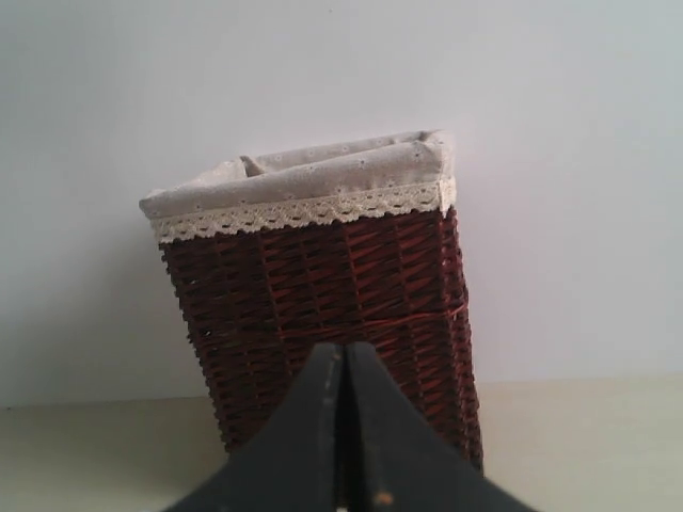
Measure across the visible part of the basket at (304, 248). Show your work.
Physical span ≈ 28.5 cm
Opposite edges: (188, 328), (466, 298)
Span in pixels = √((466 - 188)² + (328 - 298)²) = 280 px
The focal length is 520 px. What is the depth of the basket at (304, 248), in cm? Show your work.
Depth = focal length × physical span / span in pixels = 520 × 28.5 / 280 = 52.9 cm
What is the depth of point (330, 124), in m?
0.702
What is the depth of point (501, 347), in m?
0.740
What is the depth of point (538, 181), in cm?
66.7
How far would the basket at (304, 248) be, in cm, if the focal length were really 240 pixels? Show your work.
Depth = focal length × physical span / span in pixels = 240 × 28.5 / 280 = 24.4 cm
